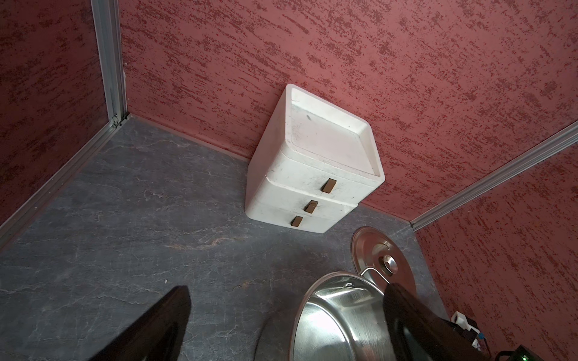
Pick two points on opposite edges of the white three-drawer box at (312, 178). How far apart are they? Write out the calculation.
Real size ≈ 33.5 cm
Opposite edges: (289, 227), (345, 111)
Size in pixels = √((345 - 289)² + (227 - 111)²) = 129 px
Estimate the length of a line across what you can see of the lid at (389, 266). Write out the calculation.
Real size ≈ 26.1 cm
Opposite edges: (352, 239), (415, 285)
Size in pixels = √((415 - 352)² + (285 - 239)²) = 78 px
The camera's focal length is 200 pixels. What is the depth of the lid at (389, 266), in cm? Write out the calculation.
Depth = focal length · real size / size in pixels = 200 · 26.1 / 78 = 66.9 cm
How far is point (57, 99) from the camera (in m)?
0.391
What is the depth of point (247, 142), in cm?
65.6
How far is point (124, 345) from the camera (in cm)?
6.2
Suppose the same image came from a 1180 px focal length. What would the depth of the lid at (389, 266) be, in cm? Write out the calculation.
Depth = focal length · real size / size in pixels = 1180 · 26.1 / 78 = 394.8 cm
